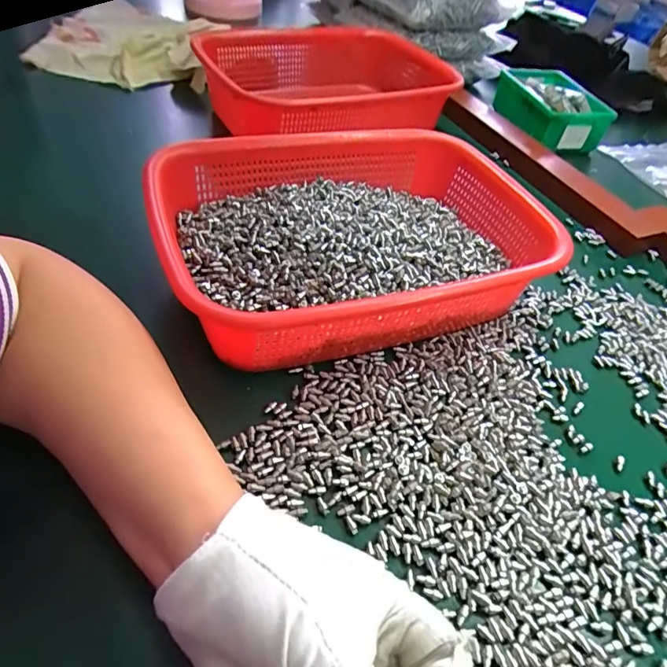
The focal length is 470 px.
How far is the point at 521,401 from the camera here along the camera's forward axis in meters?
0.33

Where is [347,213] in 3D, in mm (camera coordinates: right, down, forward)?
(11, -96, 380)

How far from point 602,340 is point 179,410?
0.33 m

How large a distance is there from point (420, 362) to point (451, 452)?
70mm

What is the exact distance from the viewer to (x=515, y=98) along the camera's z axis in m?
0.65

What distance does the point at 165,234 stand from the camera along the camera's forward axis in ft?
0.94

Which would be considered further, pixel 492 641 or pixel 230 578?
pixel 492 641

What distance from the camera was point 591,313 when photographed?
1.314 ft

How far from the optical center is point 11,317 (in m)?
0.23

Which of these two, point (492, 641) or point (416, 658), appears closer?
point (416, 658)

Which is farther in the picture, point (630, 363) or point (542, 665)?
point (630, 363)

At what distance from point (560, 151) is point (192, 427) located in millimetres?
606

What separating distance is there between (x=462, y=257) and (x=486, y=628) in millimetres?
264

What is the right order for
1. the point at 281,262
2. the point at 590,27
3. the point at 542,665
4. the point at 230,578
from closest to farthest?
the point at 230,578
the point at 542,665
the point at 281,262
the point at 590,27

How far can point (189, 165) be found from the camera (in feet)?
1.20

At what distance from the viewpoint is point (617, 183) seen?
61.3cm

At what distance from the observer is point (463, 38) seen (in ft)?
2.27

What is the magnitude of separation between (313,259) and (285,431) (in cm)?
12.3

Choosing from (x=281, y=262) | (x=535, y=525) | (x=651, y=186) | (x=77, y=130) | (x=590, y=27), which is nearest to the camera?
(x=535, y=525)

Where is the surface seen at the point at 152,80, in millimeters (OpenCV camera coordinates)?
(-234, -328, 613)

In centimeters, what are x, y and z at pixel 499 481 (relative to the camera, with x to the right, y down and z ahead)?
(9.8, 8.8, 27.9)

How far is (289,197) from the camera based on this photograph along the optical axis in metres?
0.39

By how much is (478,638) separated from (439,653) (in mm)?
74
